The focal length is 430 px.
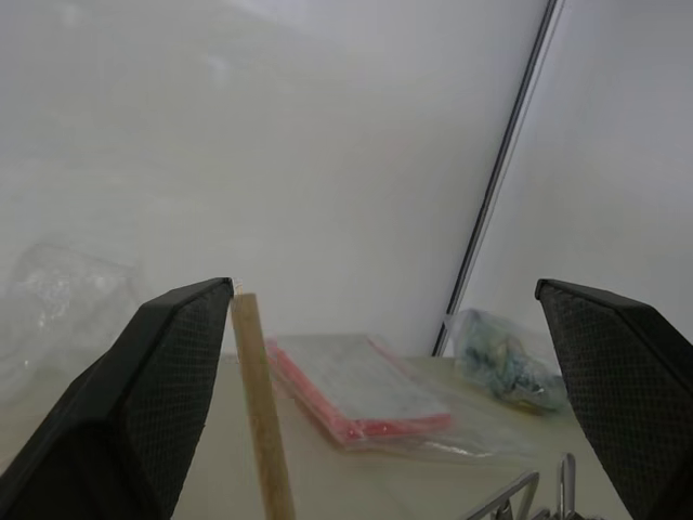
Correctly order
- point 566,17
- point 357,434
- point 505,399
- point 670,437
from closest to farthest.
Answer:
1. point 670,437
2. point 357,434
3. point 505,399
4. point 566,17

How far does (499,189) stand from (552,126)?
0.514 feet

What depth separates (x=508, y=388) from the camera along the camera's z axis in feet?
1.991

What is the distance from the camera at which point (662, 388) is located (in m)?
0.064

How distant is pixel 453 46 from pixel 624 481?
0.826m

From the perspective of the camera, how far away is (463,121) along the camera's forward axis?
2.712 ft

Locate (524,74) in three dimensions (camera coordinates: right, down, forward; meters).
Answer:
(0.361, -0.380, 0.865)

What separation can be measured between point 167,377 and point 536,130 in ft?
3.062

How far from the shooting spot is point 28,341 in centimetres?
35.3

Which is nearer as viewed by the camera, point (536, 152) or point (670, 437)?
point (670, 437)

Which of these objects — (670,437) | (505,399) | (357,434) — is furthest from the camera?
(505,399)

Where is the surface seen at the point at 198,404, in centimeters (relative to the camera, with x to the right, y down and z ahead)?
(-2.8, 2.7, 8.1)

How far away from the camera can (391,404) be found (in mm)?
480

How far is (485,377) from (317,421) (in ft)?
0.963

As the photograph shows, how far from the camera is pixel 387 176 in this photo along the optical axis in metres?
0.776

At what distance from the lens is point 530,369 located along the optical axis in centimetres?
63.1

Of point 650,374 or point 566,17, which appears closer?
point 650,374

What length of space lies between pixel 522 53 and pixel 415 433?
761 millimetres

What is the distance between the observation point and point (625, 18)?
0.759m

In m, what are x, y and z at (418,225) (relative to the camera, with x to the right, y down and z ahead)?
(0.143, -0.070, 0.858)

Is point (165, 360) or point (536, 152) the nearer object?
point (165, 360)

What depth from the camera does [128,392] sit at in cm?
5.8

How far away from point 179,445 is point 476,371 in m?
0.621
